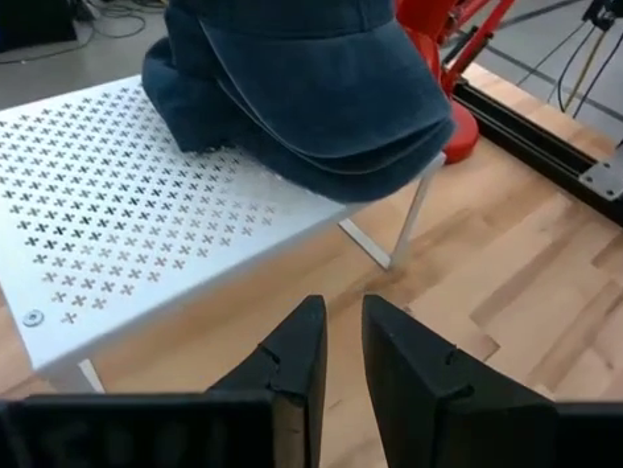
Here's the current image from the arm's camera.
Could you tell me how far apart the point at x=566, y=177 and the point at x=258, y=315 really are (mm)? No need to be exact. Tell me briefly. roughly 492mm
I want to know how far the point at x=310, y=418 is from the point at x=243, y=388. (Unit: mm) No need to be exact. Tell me briefly. Close to 16mm.
How far would I have to move to get from the point at x=345, y=282 to the point at x=459, y=282 in a straight line (mm)? No need to be exact. Tell me briefly. 135mm
Report the depth value at the point at x=243, y=388. (Unit: mm) No need to be exact. Tell me briefly. Somewhere near 60mm.
